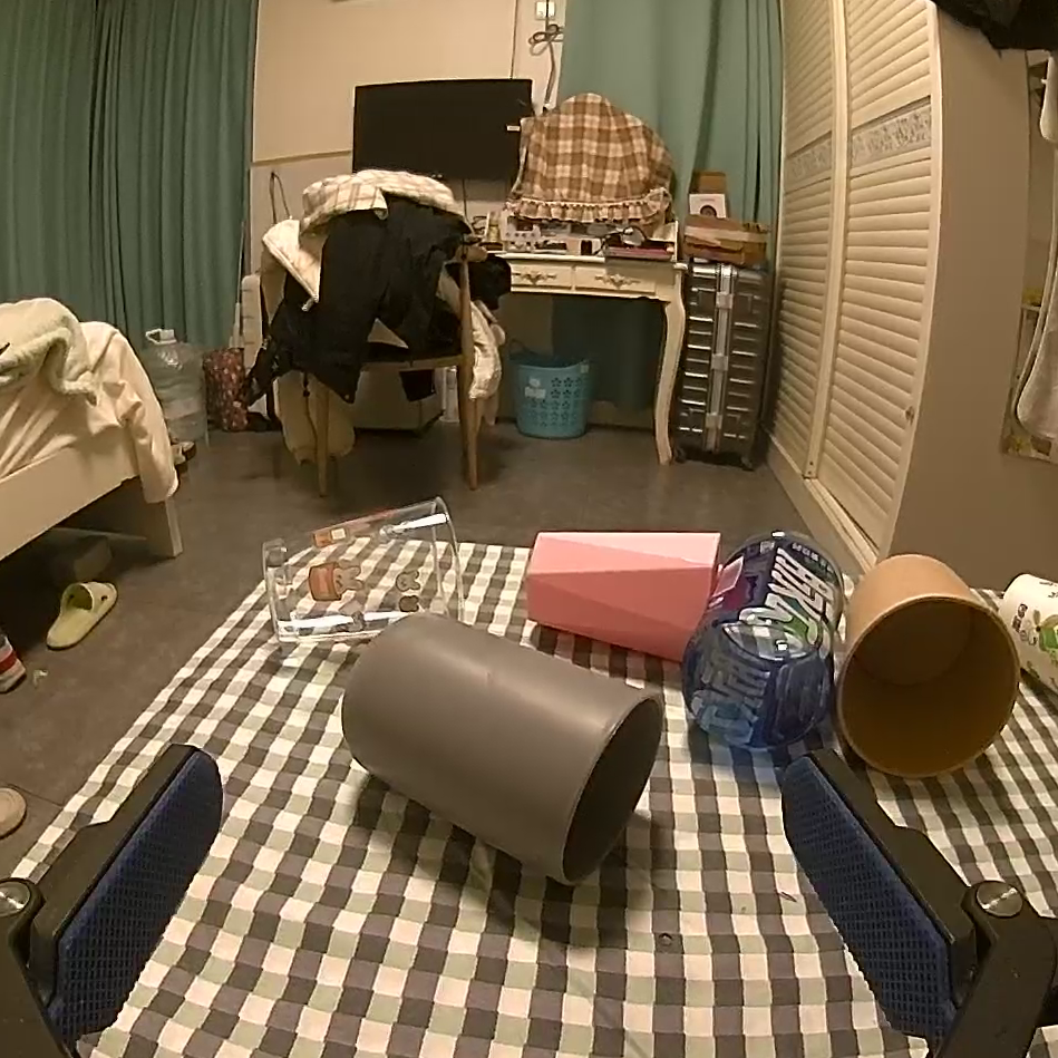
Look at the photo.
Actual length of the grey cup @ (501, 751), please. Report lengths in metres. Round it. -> It comes to about 0.12m.
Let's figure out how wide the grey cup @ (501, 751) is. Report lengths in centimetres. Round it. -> Around 7cm across.
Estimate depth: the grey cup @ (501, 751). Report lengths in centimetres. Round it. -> Somewhere near 20cm.
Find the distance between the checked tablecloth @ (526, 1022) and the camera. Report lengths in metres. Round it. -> 0.17m.
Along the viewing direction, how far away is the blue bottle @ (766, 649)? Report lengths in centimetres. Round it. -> I'd say 26cm.
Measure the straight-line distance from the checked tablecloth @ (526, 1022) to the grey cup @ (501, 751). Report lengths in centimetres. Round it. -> Roughly 8cm.
